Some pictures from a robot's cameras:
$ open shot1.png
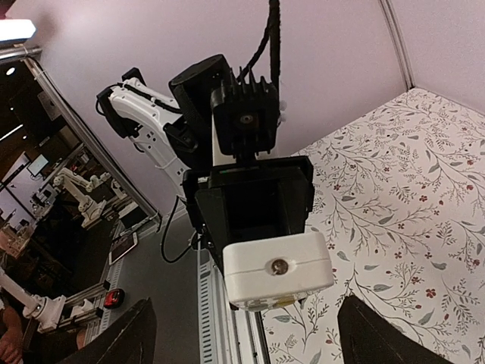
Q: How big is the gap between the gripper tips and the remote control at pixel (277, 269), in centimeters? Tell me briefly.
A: It's 2.9 cm.
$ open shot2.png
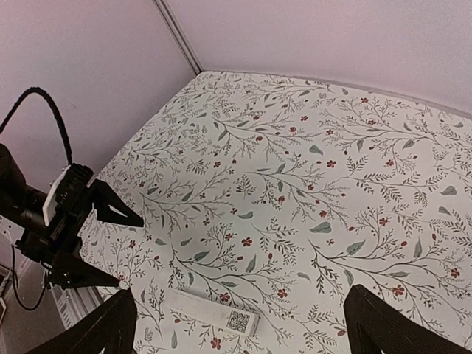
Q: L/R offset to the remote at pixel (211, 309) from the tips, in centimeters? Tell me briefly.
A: Maybe 3.7 cm left.
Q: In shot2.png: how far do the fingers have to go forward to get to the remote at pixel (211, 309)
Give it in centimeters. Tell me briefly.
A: Something like 15.4 cm.
